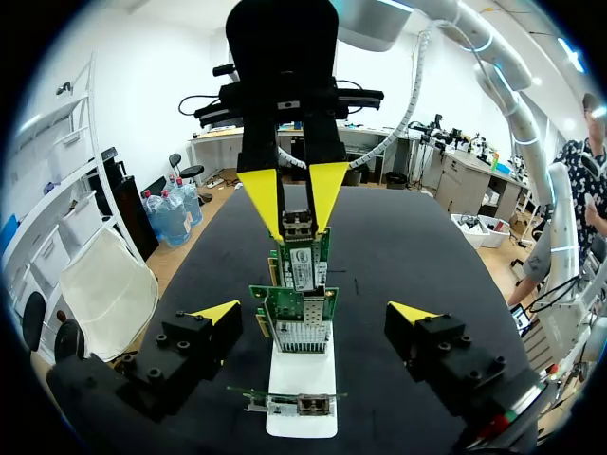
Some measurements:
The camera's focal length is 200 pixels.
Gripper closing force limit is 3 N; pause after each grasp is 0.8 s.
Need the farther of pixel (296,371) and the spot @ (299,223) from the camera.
Pixel (296,371)

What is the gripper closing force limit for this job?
3 N

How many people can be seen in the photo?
One person can be seen, at the right edge.

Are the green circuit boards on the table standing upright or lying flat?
They are standing upright.

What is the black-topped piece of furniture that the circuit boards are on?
Table

